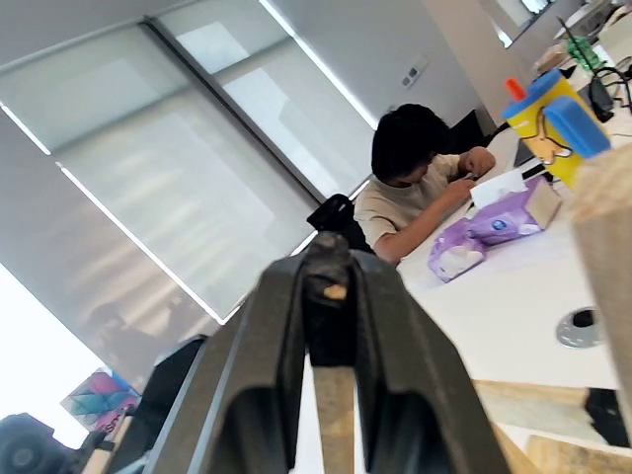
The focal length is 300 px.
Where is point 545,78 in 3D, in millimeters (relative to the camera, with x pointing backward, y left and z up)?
(-415, -315, 241)

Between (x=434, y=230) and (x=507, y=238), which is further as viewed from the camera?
(x=434, y=230)

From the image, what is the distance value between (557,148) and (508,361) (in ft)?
1.03

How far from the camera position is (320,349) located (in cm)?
8.1

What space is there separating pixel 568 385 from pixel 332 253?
1.083 ft

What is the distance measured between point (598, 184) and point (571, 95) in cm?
46.3

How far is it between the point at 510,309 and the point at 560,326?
87 mm

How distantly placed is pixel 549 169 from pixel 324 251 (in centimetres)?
53.8

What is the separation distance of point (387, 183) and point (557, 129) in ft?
2.30

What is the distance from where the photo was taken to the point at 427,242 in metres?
0.92

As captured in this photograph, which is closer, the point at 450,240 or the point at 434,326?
the point at 434,326

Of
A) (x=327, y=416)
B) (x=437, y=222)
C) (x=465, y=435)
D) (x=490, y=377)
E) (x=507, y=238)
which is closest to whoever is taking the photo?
(x=465, y=435)

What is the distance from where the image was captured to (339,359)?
0.269ft

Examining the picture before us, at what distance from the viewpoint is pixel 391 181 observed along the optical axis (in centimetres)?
108.9

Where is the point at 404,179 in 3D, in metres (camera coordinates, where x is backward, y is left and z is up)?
(-1.065, -0.300, 0.257)

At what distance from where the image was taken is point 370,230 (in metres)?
1.08

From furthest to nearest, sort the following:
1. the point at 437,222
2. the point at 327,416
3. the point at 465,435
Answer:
1. the point at 437,222
2. the point at 327,416
3. the point at 465,435

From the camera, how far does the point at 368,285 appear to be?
0.243ft

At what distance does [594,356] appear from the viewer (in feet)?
0.93

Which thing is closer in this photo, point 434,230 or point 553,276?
point 553,276

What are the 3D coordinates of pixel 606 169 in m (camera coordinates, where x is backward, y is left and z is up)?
(-0.073, -0.071, 0.020)

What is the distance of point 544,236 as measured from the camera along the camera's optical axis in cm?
50.1

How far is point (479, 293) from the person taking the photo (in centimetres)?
51.0
